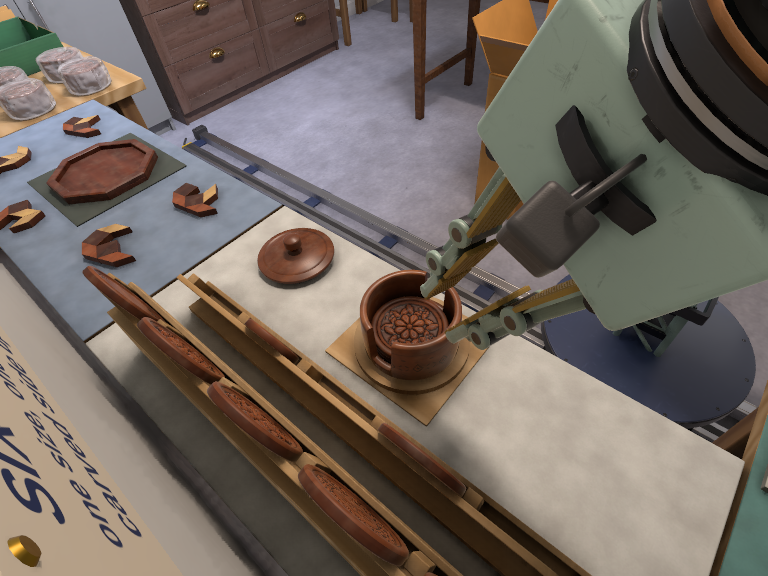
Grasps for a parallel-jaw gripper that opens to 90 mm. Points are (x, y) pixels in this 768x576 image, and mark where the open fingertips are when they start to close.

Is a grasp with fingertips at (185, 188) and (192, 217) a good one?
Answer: No

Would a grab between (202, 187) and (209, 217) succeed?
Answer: Yes

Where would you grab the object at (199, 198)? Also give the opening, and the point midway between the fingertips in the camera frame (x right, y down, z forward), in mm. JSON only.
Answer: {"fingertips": [[171, 211], [223, 191]], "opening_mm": 90, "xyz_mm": [-312, -146, 732]}

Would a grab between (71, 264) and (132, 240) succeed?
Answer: Yes

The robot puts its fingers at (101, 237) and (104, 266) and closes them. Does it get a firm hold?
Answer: No

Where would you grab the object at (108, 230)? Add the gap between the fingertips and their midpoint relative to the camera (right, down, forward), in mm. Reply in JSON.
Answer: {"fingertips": [[77, 260], [127, 243]], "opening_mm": 74, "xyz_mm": [-427, -55, 663]}

